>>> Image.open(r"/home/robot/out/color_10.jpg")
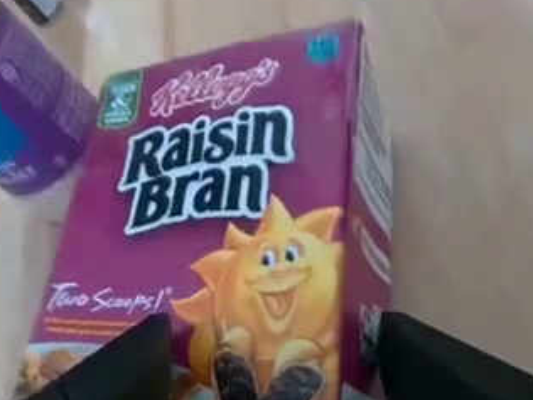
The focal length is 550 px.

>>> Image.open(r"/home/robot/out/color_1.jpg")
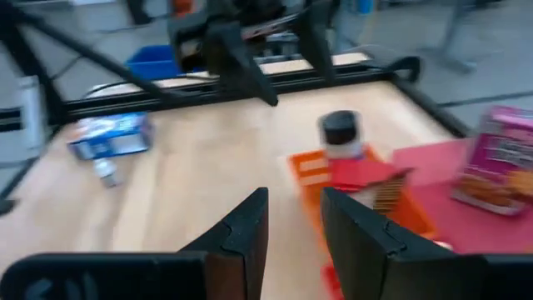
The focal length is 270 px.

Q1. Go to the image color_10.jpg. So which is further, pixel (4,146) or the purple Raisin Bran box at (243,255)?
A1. pixel (4,146)

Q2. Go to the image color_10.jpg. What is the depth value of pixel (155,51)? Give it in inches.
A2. 8.9 inches

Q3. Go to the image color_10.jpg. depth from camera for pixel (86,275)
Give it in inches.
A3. 4.6 inches

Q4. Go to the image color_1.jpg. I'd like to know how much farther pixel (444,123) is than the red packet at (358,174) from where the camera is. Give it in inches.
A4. 7.2 inches

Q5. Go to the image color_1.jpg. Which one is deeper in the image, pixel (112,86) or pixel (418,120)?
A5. pixel (112,86)

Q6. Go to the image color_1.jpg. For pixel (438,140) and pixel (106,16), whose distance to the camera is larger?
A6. pixel (106,16)

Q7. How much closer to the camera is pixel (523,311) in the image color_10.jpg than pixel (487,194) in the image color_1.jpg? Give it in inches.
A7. 7.7 inches

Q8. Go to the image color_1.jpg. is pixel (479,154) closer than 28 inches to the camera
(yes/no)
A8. yes

